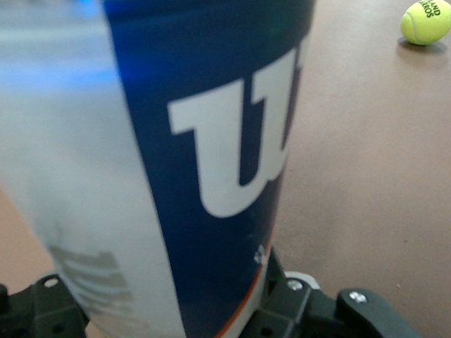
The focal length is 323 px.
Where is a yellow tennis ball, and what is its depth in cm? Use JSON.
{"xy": [427, 22], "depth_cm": 46.0}
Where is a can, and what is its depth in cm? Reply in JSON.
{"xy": [185, 106], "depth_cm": 6.9}
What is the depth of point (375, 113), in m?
0.369
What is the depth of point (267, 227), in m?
0.107
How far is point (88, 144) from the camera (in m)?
0.067
